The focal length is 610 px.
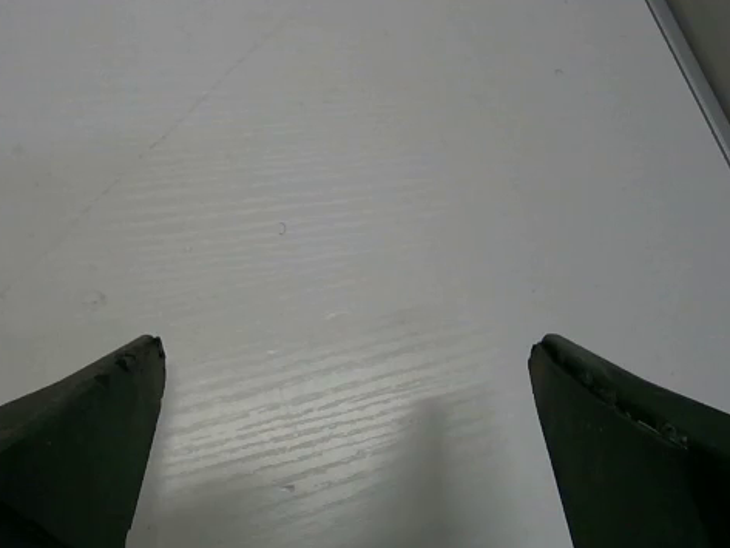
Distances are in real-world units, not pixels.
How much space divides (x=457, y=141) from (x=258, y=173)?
7.5 cm

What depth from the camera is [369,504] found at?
172 mm

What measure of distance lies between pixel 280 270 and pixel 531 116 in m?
0.119

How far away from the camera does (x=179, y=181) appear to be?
0.629 feet

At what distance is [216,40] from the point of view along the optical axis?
0.214 m

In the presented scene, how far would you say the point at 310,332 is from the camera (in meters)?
0.185

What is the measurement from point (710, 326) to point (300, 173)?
158 mm

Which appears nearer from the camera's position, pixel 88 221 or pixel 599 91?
pixel 88 221

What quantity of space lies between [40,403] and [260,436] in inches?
3.10

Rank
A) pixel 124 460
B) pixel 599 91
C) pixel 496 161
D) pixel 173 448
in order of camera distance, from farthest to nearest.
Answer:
pixel 599 91 → pixel 496 161 → pixel 173 448 → pixel 124 460

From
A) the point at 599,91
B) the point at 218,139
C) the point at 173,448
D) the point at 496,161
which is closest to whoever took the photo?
the point at 173,448

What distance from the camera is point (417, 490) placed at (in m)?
0.176

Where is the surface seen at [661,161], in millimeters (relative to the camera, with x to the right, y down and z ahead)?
(120, -46, 244)

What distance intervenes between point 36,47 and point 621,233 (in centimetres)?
21.5

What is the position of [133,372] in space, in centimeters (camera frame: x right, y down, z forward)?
(-4.9, 2.1, 12.8)

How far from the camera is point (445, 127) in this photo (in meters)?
0.224

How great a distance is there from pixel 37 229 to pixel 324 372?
9.5 cm

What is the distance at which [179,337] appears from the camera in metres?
0.175

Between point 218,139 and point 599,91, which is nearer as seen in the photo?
point 218,139

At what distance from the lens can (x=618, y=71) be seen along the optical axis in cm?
25.7

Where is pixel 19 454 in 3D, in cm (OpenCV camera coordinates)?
(-4.9, 2.5, 8.5)

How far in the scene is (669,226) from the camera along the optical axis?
233 mm

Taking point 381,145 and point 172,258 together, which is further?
point 381,145
